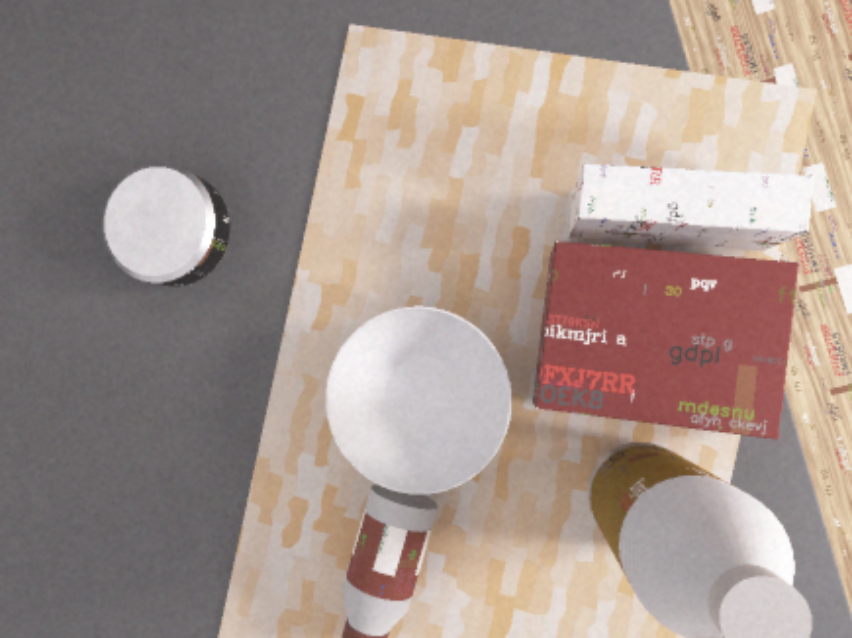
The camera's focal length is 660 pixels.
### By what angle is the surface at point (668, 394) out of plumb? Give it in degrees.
90

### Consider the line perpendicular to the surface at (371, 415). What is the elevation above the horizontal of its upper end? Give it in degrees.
53

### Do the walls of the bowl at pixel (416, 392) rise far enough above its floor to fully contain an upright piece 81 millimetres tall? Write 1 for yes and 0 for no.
0

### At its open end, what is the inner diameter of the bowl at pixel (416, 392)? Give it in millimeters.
118

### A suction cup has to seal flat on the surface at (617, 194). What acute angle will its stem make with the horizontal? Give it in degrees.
90

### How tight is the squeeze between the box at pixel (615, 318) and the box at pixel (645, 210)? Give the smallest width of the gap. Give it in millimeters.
13

